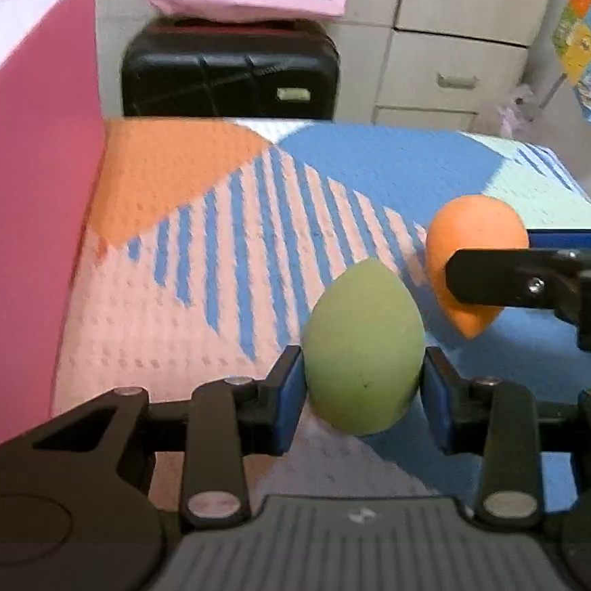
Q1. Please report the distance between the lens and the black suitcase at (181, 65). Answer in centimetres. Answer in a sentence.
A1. The range from the camera to the black suitcase at (181, 65) is 69.4 centimetres.

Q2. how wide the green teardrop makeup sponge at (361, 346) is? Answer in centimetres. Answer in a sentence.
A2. Width-wise, the green teardrop makeup sponge at (361, 346) comes in at 3.5 centimetres.

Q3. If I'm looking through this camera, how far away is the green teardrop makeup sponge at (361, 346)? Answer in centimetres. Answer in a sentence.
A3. The green teardrop makeup sponge at (361, 346) is at a depth of 13.3 centimetres.

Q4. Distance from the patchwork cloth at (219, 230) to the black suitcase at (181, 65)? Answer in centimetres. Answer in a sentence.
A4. The patchwork cloth at (219, 230) lies at a distance from the black suitcase at (181, 65) of about 56.1 centimetres.

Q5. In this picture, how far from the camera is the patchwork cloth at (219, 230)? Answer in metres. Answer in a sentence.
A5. Relative to the camera, the patchwork cloth at (219, 230) sits at a depth of 0.237 metres.

